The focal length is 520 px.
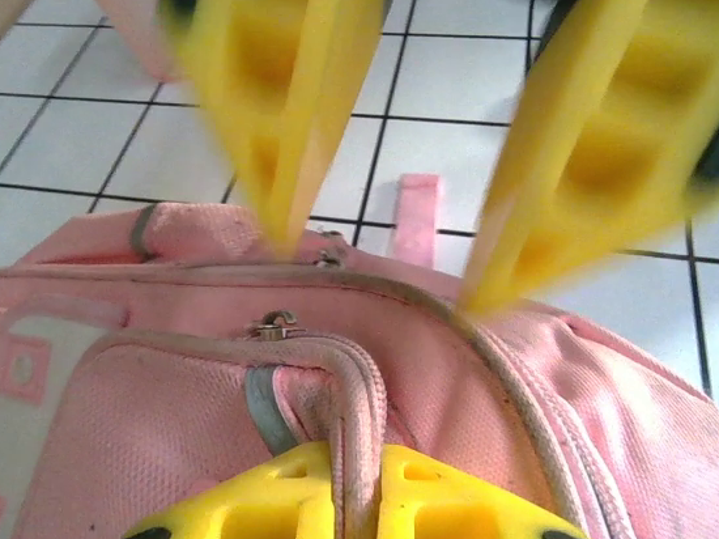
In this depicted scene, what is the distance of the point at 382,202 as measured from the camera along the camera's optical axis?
354 millimetres

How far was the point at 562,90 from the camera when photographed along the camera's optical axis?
0.237 feet

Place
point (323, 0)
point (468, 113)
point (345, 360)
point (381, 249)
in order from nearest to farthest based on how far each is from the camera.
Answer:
point (323, 0) < point (345, 360) < point (381, 249) < point (468, 113)

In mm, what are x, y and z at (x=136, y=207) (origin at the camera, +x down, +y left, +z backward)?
(-45, 162, -371)

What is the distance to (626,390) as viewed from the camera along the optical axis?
0.122 m

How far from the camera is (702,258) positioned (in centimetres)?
31.1

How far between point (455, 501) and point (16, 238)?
399 mm

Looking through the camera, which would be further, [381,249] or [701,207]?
[381,249]

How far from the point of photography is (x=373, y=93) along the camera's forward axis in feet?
1.351

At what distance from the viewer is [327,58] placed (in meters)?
0.072

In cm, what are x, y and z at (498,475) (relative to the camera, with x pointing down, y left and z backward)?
(3.9, -2.7, -9.8)

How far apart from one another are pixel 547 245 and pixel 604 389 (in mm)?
62

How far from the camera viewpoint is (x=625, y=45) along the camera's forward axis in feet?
0.220

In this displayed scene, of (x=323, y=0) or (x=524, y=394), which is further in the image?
(x=524, y=394)

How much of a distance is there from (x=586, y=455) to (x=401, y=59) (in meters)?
0.393

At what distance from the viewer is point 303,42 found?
0.071 metres

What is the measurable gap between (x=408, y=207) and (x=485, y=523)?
0.950 feet
